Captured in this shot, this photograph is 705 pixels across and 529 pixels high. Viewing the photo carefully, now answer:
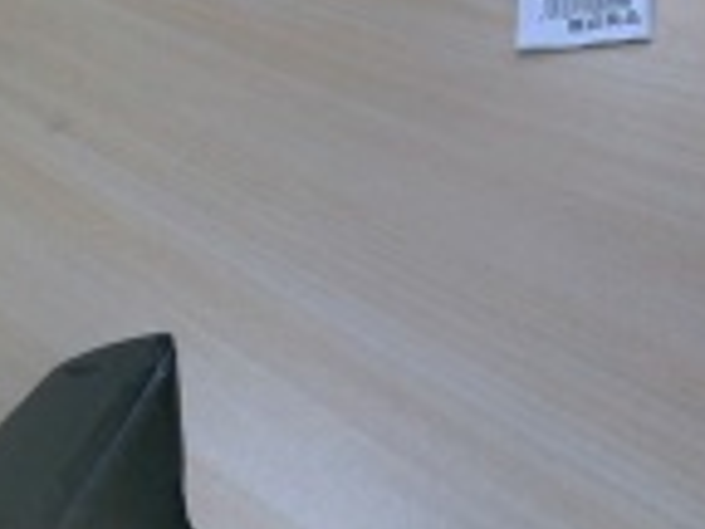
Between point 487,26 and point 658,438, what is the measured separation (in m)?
0.112

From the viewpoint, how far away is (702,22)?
0.218 m

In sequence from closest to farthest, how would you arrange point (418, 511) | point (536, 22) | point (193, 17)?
1. point (418, 511)
2. point (536, 22)
3. point (193, 17)

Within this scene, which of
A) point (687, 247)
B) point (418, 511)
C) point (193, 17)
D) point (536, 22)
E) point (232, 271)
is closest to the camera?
point (418, 511)

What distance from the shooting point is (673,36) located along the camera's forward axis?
21.7 centimetres

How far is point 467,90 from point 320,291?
5.7 centimetres

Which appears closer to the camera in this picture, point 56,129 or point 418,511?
point 418,511

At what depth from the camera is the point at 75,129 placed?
246mm

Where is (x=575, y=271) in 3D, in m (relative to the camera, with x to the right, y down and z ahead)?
(0.039, 0.001, 0.182)

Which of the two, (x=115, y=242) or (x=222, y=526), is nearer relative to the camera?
(x=222, y=526)

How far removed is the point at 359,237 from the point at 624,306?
2.05 inches

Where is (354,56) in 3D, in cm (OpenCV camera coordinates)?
(0.1, -4.6, 23.9)

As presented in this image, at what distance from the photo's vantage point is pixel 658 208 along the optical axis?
187 mm

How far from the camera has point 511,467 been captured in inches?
6.24

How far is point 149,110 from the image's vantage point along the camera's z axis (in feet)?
0.800

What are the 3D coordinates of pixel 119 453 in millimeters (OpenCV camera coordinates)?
(-18, 15, 82)

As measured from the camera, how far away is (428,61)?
0.231 m

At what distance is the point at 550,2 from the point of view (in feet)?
0.760

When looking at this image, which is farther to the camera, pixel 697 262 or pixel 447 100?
pixel 447 100

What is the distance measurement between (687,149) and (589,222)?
2.5 centimetres

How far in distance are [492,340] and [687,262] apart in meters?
0.036

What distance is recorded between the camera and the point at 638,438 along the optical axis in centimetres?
15.6
